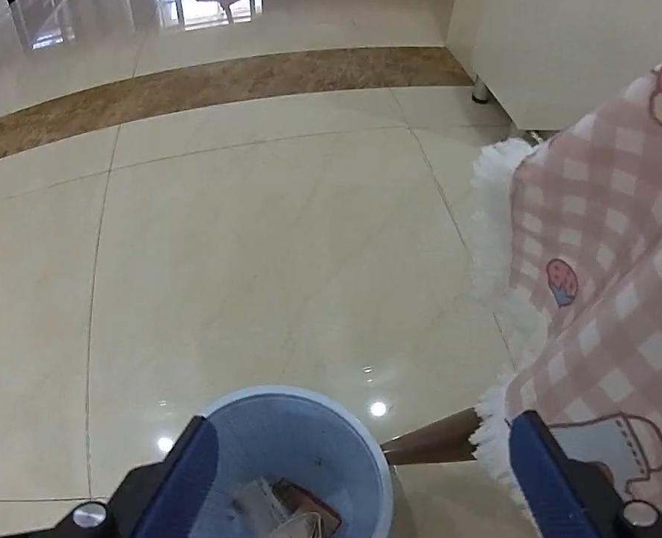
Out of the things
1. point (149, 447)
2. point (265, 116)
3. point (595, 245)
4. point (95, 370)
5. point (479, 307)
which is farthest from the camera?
point (265, 116)

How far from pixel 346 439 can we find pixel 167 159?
0.856m

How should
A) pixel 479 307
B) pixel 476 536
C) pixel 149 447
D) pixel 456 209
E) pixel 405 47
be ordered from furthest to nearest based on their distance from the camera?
pixel 405 47, pixel 456 209, pixel 479 307, pixel 149 447, pixel 476 536

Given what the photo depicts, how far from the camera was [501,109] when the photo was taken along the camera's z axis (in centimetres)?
125.3

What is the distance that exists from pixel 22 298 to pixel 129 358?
333 mm

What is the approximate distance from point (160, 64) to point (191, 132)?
0.449 meters

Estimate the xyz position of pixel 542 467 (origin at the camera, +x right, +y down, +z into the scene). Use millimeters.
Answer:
(46, 43, 86)

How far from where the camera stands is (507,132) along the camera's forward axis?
1.192 metres

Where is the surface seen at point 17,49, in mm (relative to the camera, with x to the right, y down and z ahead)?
(-1454, -1031, 1584)

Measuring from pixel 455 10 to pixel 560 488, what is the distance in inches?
62.72

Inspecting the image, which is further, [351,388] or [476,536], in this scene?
[351,388]

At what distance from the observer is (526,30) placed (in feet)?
3.055

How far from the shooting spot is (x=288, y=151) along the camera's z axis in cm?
109.8

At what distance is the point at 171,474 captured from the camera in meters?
0.083

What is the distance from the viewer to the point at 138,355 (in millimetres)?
782

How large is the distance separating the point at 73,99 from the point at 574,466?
1.604 m

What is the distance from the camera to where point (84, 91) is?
1294 mm

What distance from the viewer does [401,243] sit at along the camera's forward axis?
94.0 cm

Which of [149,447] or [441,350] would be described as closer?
[149,447]

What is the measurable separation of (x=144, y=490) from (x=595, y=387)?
16.8 centimetres

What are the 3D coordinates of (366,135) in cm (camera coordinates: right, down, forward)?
(8.6, -34.0, 114.1)

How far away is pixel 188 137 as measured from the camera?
1.129 m

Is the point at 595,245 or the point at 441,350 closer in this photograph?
the point at 595,245
